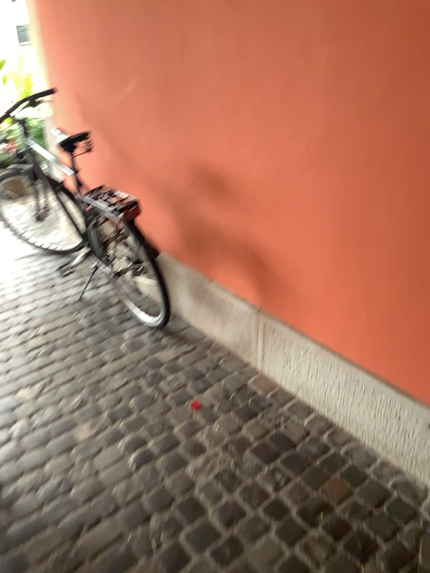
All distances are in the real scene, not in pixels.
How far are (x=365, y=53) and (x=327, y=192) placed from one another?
435mm

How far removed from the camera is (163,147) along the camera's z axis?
2250mm

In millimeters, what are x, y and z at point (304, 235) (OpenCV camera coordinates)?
(332, -166, 1742)

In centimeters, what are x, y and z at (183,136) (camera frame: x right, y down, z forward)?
(-13, -64, 211)

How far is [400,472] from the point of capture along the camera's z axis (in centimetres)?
171

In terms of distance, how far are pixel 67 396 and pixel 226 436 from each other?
75 cm

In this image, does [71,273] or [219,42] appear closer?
[219,42]

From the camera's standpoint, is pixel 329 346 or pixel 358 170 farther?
pixel 329 346

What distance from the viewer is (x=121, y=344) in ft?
8.09

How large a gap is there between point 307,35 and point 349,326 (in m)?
0.98

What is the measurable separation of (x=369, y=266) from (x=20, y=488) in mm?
1450

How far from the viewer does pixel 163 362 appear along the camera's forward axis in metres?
2.34

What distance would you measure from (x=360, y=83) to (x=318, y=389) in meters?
1.16

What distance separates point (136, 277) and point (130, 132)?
2.45 feet

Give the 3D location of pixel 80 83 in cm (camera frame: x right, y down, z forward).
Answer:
(-74, -110, 264)

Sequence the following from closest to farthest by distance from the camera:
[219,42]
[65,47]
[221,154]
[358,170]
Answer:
[358,170] < [219,42] < [221,154] < [65,47]

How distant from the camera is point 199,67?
74.3 inches

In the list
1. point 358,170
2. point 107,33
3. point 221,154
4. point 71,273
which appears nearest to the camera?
point 358,170

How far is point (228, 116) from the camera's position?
72.8 inches

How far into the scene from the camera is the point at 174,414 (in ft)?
6.61

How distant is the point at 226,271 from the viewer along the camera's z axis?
7.16ft

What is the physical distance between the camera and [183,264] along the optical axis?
7.99 feet

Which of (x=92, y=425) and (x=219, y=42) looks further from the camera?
(x=92, y=425)
